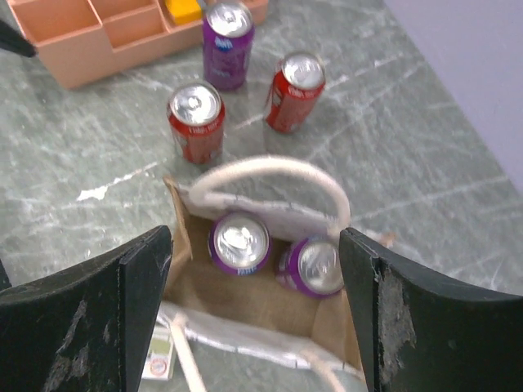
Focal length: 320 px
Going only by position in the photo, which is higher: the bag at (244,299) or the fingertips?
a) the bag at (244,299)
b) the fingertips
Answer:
b) the fingertips
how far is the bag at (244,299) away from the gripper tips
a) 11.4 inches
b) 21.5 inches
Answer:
a) 11.4 inches
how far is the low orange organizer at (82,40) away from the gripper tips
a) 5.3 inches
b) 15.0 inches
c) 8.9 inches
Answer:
b) 15.0 inches
